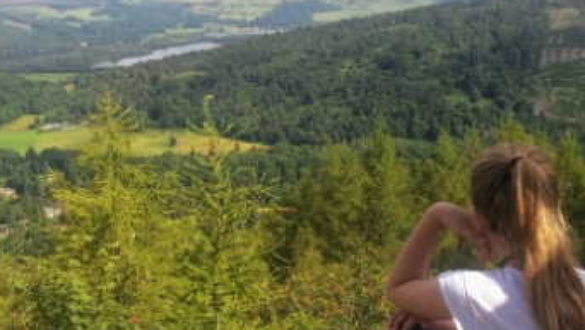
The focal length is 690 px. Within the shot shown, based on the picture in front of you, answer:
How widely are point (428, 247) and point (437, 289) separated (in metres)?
0.46

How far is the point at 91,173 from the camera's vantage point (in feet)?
53.2

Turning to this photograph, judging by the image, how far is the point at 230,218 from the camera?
33.4 feet

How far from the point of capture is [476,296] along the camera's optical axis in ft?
9.71

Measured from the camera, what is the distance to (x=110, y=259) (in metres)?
11.7

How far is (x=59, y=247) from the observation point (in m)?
13.8

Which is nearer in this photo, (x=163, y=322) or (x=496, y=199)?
(x=496, y=199)

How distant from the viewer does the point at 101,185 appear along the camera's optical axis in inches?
570

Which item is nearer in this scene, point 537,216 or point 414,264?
point 537,216

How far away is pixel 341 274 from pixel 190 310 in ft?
26.5

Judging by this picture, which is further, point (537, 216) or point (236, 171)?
point (236, 171)

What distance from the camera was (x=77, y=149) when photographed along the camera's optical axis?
52.7 ft

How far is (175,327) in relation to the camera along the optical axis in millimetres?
9148

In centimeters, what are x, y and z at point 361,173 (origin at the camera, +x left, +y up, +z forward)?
(-352, -47, 3600)

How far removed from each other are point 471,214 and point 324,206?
31446mm

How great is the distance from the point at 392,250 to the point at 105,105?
18992mm

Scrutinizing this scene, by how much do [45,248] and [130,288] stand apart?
20.4ft

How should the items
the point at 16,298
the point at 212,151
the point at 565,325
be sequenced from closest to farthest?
the point at 565,325 → the point at 16,298 → the point at 212,151

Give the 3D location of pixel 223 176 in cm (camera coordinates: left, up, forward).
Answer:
(110, -19, 1084)

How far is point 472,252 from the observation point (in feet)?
89.2

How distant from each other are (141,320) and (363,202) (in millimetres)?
25466

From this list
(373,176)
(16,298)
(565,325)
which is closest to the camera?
(565,325)

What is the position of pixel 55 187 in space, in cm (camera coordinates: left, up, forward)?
(533, -50, 1524)
